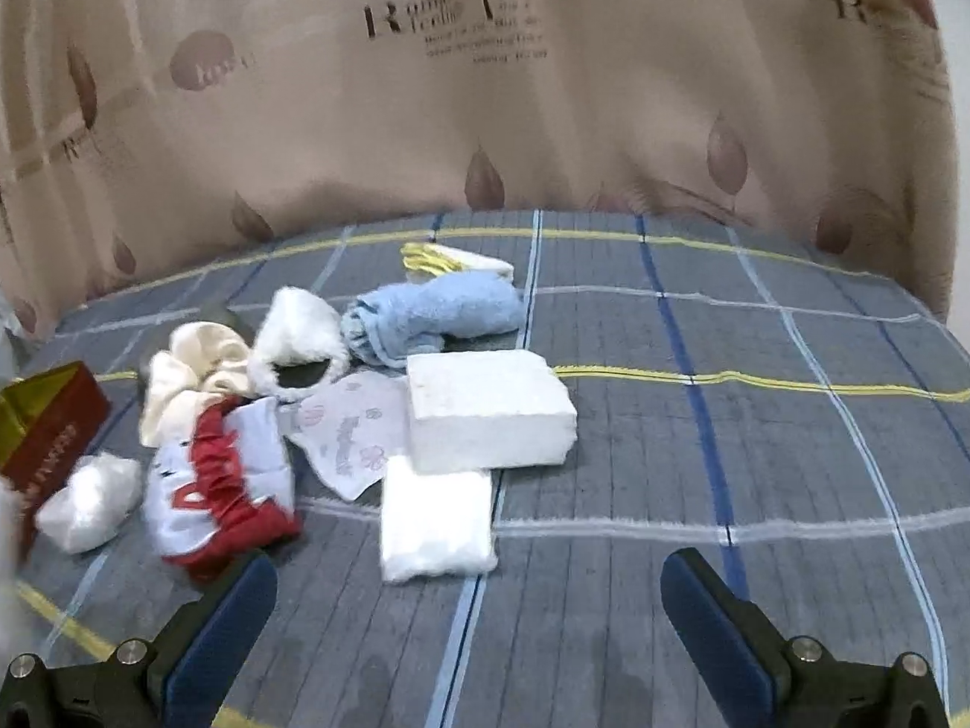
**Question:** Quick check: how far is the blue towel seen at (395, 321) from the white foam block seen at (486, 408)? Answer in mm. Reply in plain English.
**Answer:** That's roughly 100mm.

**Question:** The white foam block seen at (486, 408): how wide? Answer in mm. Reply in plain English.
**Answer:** 68mm

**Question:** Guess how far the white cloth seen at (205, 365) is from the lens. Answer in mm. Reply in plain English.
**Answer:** Roughly 254mm from the viewpoint.

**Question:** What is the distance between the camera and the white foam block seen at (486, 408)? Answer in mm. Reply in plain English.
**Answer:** Roughly 187mm from the viewpoint.

